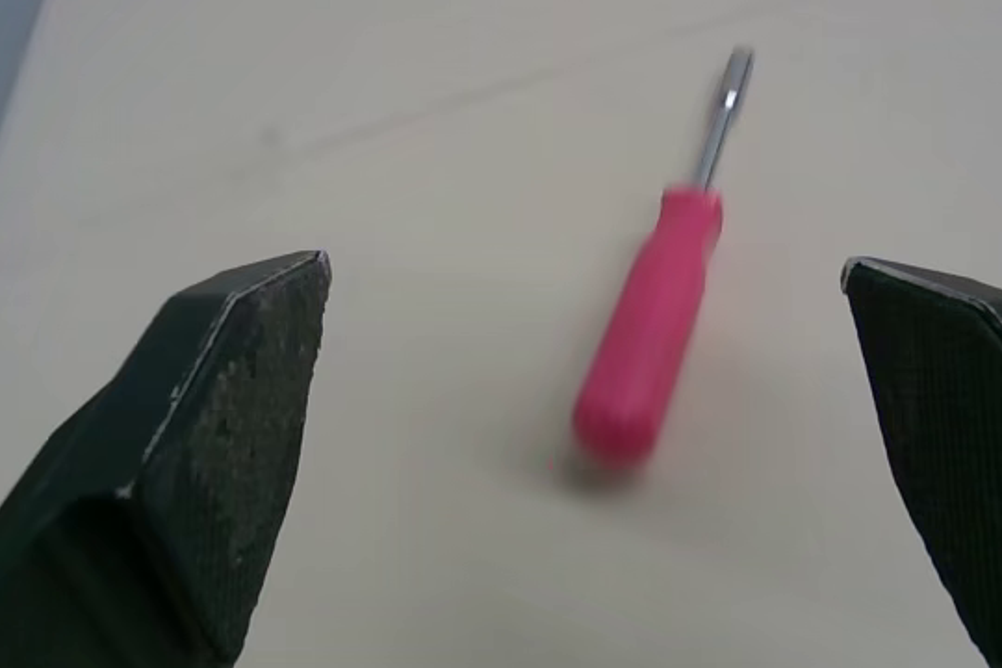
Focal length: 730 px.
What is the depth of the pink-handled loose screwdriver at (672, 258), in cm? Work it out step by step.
Physical size: about 1.9 cm
Edge pixels: (640, 248), (707, 270)
Size in the image = sqrt((707 - 640)^2 + (270 - 248)^2) = 71 px
Depth = focal length * physical size / size in the image = 730 * 1.9 / 71 = 19.5 cm
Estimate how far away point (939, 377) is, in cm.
7.6
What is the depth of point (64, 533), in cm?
5.3
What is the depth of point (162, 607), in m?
0.061
